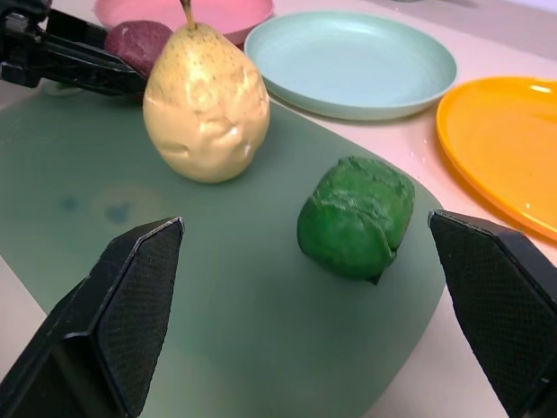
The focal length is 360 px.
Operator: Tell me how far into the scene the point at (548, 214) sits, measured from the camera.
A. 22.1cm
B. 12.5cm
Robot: A
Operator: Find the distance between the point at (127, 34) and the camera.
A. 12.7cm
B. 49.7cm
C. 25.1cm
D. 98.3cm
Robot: C
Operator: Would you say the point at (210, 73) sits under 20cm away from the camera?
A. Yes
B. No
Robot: A
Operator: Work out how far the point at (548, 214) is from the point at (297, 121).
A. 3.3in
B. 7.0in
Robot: B
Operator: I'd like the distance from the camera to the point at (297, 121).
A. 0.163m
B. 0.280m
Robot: B
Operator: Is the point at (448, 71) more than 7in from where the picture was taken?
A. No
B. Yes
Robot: B
